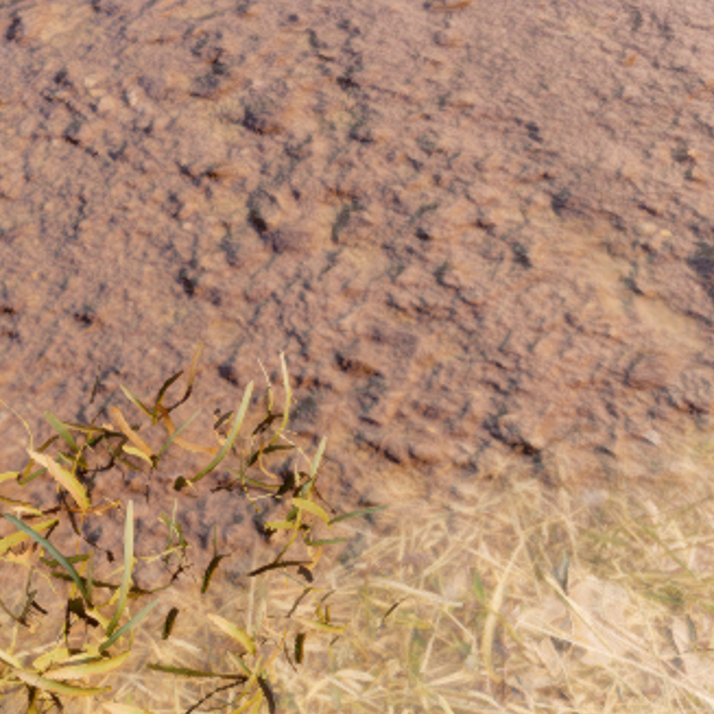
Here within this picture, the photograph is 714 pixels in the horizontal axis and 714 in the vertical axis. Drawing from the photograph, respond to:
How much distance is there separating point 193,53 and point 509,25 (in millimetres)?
1827

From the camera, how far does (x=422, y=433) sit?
99.1 inches

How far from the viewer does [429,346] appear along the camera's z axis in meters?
2.80

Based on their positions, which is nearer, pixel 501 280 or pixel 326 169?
pixel 501 280

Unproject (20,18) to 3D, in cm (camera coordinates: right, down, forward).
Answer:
(-206, -203, 466)

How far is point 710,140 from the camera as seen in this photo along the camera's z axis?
11.4ft

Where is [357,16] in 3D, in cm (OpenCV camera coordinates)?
(0, -198, 451)

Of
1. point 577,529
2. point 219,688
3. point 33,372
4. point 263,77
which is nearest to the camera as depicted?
point 219,688

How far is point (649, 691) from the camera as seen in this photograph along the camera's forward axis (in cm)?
181

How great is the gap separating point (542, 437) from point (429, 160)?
1.67 metres

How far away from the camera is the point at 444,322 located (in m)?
2.88

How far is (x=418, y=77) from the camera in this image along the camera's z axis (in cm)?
403

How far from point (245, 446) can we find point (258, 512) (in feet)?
1.06

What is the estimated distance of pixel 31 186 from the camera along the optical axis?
3623 millimetres

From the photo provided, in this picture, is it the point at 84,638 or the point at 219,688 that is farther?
the point at 84,638

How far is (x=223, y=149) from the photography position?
373 centimetres

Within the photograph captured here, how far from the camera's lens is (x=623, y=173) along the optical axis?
11.1 feet

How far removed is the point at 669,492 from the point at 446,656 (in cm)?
94

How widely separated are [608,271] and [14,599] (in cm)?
255

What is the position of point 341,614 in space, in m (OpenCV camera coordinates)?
(-0.05, 0.79, 2.04)

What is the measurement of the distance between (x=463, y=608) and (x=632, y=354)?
4.07ft

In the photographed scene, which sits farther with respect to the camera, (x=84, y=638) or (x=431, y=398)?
(x=431, y=398)

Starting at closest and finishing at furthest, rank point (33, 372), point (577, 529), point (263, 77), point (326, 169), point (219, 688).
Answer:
point (219, 688)
point (577, 529)
point (33, 372)
point (326, 169)
point (263, 77)
